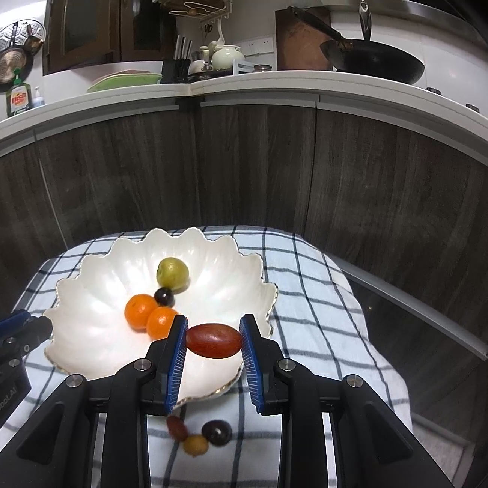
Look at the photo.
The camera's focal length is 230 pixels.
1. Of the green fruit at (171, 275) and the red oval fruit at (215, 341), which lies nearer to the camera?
The closer one is the red oval fruit.
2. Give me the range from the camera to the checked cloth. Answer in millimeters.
It's roughly 282 mm from the lens.
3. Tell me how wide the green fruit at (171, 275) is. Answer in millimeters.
That'd be about 47 mm.
